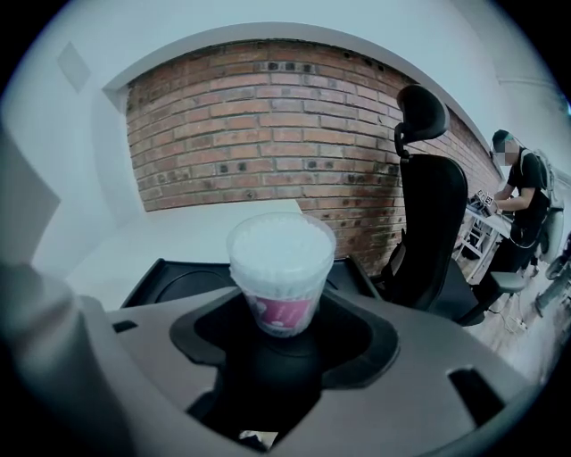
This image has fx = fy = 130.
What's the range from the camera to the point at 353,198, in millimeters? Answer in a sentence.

The estimated depth of the point at 353,198 from the camera is 624 millimeters.

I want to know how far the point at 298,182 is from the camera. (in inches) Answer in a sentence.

The distance from the camera to the point at 298,182 is 22.3 inches.

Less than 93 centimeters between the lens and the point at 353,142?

Yes

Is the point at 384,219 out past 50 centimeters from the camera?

Yes

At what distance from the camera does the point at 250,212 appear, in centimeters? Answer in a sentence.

The point at 250,212 lies at roughly 47.2 centimeters from the camera.

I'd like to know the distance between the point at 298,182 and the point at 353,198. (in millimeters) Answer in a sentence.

Measured point to point, the point at 298,182 and the point at 353,198 are 294 millimeters apart.

